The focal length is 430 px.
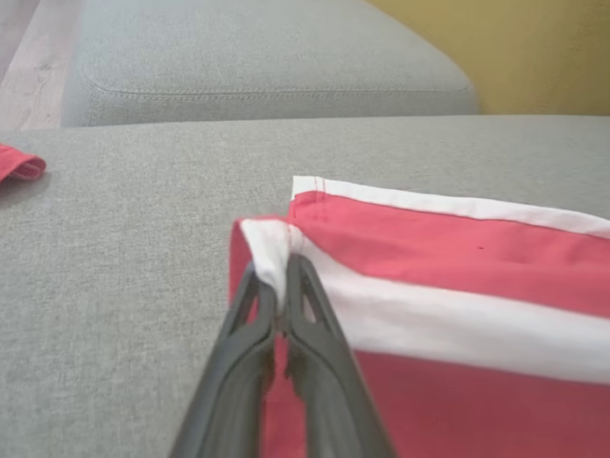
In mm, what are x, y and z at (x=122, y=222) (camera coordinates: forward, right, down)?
(222, -98, -3)

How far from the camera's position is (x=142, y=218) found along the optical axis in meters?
0.226

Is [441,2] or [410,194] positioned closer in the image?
[410,194]

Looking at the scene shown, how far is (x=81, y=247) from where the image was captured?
204 mm

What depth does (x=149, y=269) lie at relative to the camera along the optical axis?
0.199 meters

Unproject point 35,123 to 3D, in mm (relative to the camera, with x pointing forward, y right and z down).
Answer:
(996, -657, -260)

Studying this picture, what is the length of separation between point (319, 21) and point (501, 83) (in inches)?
11.24

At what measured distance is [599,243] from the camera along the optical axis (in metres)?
0.239

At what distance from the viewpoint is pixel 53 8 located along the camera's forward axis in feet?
5.453

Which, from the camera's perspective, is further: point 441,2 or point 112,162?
point 441,2

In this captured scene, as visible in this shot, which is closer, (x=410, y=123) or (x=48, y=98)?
(x=410, y=123)

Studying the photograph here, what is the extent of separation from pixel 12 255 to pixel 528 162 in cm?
34.7

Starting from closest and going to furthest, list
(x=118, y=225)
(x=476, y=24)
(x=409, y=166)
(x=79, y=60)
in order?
(x=118, y=225), (x=409, y=166), (x=79, y=60), (x=476, y=24)

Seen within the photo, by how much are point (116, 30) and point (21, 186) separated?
1.301ft

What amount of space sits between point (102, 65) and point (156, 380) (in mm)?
442

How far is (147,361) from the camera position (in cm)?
16.4

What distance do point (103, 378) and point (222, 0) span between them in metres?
0.629

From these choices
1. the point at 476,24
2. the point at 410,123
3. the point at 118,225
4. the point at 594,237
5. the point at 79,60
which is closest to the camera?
the point at 118,225

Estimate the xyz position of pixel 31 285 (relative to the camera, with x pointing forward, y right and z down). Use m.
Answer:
(0.183, -0.122, 0.026)

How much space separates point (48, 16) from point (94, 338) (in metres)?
1.906

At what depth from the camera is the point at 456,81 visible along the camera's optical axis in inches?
24.22

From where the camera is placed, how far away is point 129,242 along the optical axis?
0.211 metres

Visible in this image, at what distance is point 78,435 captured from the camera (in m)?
0.139
